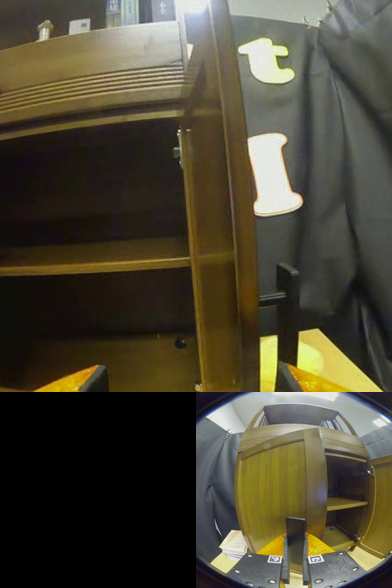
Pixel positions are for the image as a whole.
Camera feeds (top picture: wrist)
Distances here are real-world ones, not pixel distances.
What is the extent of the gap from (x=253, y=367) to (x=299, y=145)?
3.818 feet

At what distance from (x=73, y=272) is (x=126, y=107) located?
0.264m

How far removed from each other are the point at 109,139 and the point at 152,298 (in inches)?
19.94

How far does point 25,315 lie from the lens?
2.690 ft

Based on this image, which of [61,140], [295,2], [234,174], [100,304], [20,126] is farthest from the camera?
[295,2]

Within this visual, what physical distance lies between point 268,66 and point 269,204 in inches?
25.90

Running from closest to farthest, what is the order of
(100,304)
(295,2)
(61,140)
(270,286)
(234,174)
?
(234,174)
(61,140)
(100,304)
(270,286)
(295,2)

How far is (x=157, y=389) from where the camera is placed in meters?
0.539

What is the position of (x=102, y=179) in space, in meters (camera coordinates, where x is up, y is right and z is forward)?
(0.048, -0.224, 0.806)

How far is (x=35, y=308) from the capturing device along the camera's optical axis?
83.1 centimetres

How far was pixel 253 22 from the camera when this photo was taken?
1.418m

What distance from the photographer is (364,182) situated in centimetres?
105.2

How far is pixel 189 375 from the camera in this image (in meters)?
0.591

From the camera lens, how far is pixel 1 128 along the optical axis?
442mm

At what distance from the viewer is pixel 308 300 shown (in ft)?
3.735

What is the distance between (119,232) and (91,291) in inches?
8.43

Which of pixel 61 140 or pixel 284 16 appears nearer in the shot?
pixel 61 140

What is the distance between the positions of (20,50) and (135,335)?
2.607ft

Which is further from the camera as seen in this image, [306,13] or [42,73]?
[306,13]

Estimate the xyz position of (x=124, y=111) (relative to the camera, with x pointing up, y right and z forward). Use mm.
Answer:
(132, -95, 448)

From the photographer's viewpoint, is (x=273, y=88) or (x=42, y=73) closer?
(x=42, y=73)

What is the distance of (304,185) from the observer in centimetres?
120.2

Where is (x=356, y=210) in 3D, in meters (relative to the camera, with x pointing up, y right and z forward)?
(-0.046, 0.540, 1.074)
